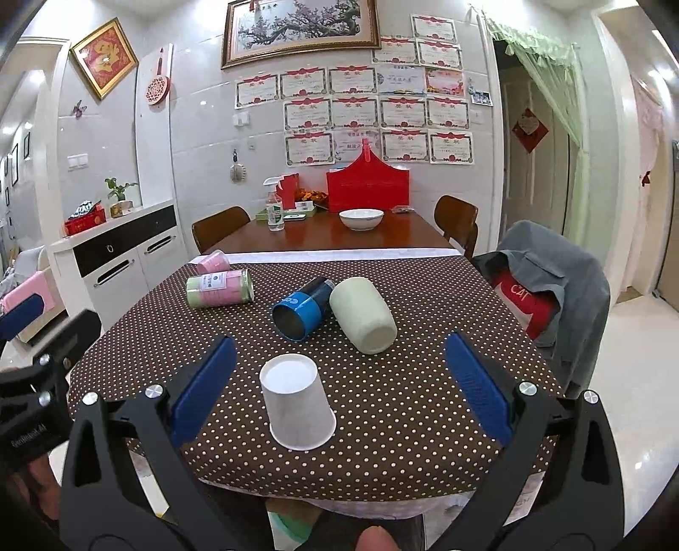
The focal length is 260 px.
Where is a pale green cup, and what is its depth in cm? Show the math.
Pixel: (363, 314)
Endpoints: (341, 329), (385, 302)
Apparent size = √((385 − 341)² + (329 − 302)²) = 52 px
Real size ≈ 7.1 cm
Distance = focal length × real size / apparent size = 260 × 7.1 / 52 = 35.5 cm
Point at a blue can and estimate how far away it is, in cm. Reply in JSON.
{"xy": [304, 307], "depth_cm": 37.2}
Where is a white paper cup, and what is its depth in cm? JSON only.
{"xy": [299, 405], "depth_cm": 20.1}
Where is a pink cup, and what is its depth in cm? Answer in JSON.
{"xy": [212, 262], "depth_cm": 59.7}
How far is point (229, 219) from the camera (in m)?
1.20
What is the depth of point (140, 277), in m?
1.18
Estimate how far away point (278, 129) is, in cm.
134.0
